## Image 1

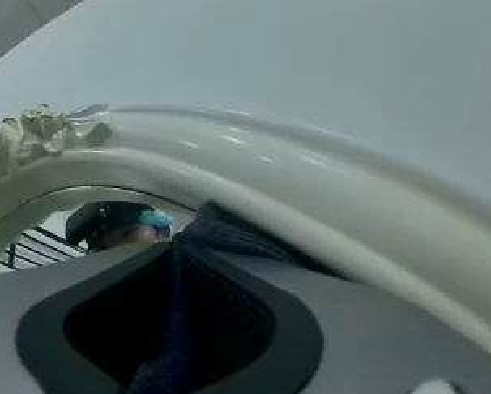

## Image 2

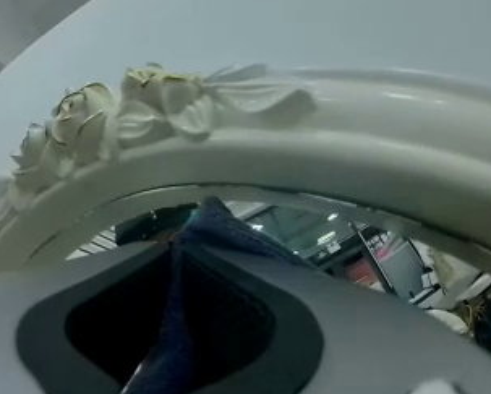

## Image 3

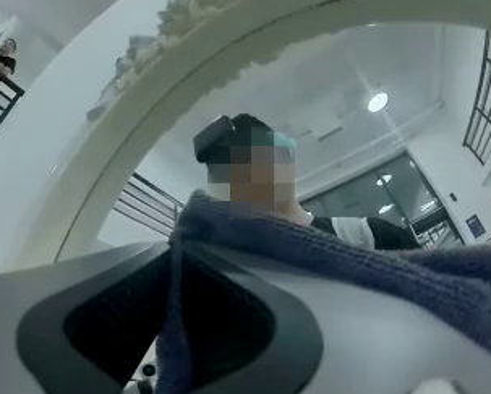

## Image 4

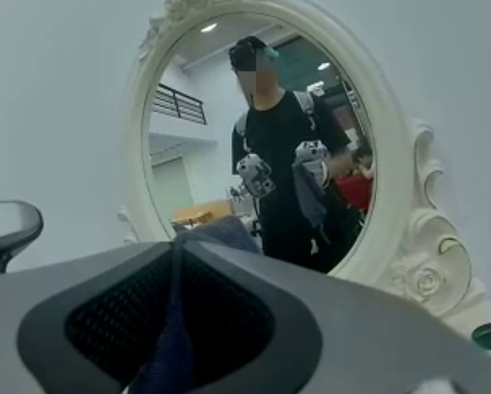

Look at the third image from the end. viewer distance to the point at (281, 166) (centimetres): 10
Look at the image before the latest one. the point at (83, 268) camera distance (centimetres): 8
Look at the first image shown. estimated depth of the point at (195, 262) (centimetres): 10
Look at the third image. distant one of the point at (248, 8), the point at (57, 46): point at (57, 46)
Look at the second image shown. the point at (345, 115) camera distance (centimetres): 9
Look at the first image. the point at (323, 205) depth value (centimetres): 10
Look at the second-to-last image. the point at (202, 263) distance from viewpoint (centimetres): 10
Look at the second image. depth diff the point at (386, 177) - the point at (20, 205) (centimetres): -4
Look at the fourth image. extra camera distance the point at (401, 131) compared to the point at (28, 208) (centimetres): 24
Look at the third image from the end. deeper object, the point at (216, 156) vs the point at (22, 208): point at (22, 208)
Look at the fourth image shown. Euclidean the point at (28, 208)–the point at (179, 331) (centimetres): 12
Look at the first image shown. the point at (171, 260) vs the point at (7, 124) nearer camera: point at (171, 260)
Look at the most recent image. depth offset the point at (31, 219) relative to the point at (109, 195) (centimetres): -44
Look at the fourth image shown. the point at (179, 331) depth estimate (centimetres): 11
